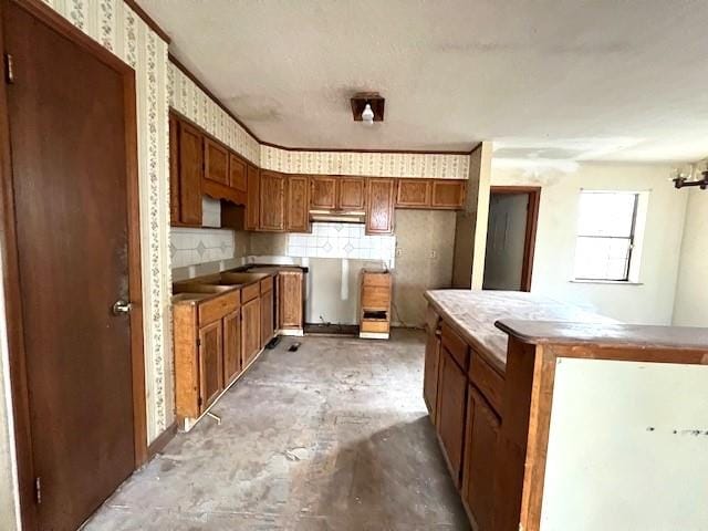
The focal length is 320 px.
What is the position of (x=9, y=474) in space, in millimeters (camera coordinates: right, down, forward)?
(-1222, 739, 1146)

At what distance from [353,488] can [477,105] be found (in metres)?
2.85

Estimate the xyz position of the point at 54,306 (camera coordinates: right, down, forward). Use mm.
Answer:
(-1195, 166, 1290)

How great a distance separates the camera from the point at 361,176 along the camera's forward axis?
4.20 meters

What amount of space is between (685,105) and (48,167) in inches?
161

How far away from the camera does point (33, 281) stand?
1208 mm

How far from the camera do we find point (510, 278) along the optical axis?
5.09 m

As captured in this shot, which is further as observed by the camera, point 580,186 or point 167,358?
point 580,186

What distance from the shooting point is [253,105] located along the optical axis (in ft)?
9.25

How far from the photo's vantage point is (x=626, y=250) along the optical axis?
4656 millimetres

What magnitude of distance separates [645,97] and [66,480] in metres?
4.15

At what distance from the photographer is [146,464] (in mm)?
1831

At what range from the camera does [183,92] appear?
7.25 ft

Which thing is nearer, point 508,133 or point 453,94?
point 453,94

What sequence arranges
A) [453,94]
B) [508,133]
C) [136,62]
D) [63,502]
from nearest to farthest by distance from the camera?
1. [63,502]
2. [136,62]
3. [453,94]
4. [508,133]

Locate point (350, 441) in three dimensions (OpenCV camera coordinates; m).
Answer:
(-0.03, 1.15, 2.10)

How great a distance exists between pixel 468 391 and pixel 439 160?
3.33m

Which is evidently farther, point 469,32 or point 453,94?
point 453,94

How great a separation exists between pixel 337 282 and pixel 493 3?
359 centimetres

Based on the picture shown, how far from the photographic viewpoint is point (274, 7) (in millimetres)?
1563

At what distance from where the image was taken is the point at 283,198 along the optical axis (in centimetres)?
421

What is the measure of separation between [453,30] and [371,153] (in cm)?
249

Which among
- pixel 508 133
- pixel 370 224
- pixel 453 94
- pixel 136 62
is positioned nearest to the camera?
pixel 136 62
